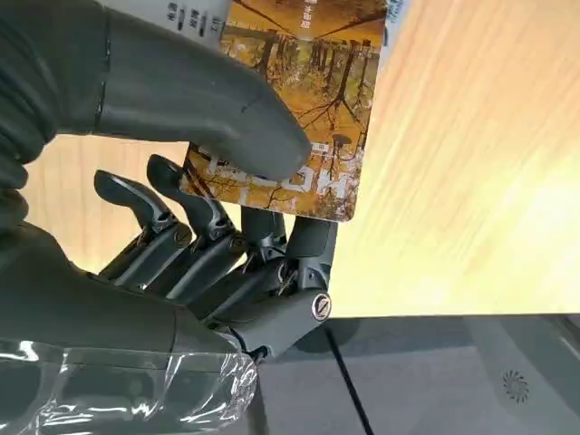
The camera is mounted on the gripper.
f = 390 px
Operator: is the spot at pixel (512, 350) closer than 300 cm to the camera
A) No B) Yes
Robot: B)
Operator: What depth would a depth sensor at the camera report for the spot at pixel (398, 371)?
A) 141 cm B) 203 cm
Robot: B)
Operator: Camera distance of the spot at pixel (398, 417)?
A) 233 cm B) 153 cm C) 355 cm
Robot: A)
